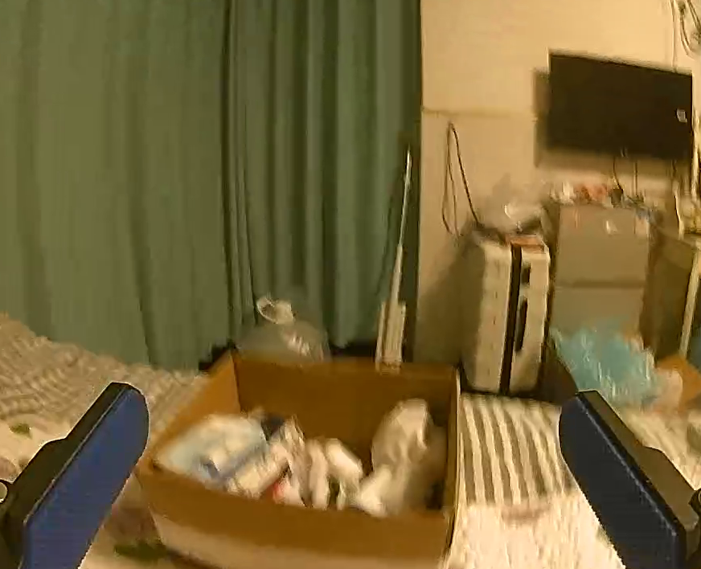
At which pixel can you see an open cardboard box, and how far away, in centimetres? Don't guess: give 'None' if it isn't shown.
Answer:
<309, 535>, 26.6 centimetres
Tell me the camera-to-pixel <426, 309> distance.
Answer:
About 219.6 centimetres.
